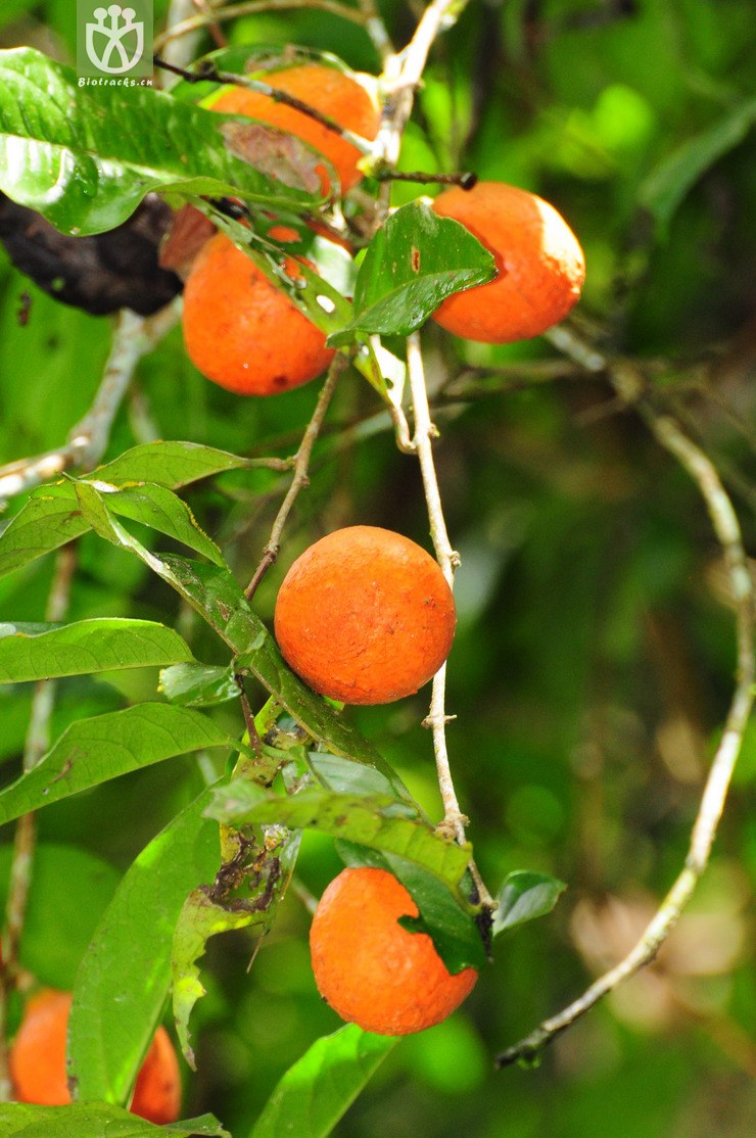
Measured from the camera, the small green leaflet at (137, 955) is 535 mm away.
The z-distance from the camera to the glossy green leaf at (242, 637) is 440 mm.
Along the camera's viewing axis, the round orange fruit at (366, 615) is 441 mm out.
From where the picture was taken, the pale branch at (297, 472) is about 487 mm away.
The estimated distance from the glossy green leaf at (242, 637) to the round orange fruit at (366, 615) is 31 mm.
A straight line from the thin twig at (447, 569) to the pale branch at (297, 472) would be 51 mm long.
